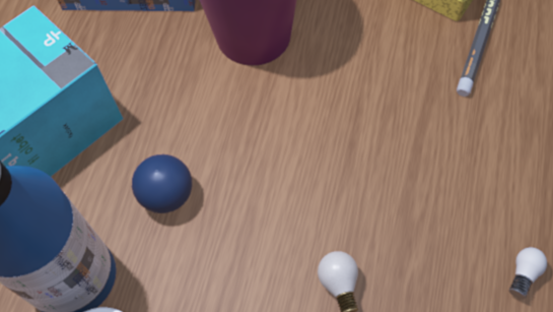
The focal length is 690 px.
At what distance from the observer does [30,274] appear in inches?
14.58

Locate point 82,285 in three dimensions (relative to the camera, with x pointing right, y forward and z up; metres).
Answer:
(-0.114, 0.417, -0.076)

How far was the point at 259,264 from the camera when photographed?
0.463 metres

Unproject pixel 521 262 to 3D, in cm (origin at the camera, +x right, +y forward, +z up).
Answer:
(16.1, 44.0, -7.0)

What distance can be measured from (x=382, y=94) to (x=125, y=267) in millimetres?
223

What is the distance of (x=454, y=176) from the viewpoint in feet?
1.593

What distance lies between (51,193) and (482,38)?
0.340m

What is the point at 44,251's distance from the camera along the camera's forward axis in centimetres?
35.9

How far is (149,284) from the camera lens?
46.0 centimetres

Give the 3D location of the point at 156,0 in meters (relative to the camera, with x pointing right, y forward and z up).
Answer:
(-0.094, 0.547, 0.122)

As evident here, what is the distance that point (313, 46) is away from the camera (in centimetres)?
54.0

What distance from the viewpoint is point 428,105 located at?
0.512 meters

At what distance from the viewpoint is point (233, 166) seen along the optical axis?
49.6cm

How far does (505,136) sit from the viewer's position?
498 millimetres
